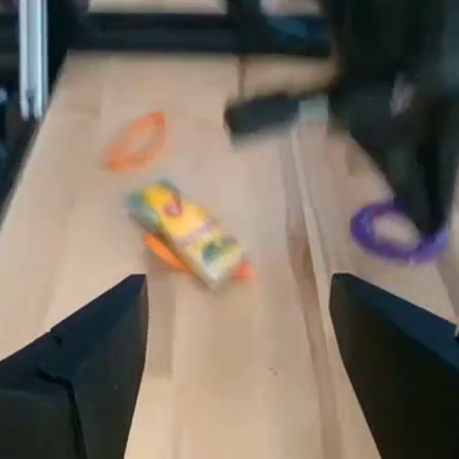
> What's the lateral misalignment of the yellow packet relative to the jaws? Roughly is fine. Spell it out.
left four centimetres
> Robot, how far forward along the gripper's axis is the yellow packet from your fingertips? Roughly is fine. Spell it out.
nineteen centimetres
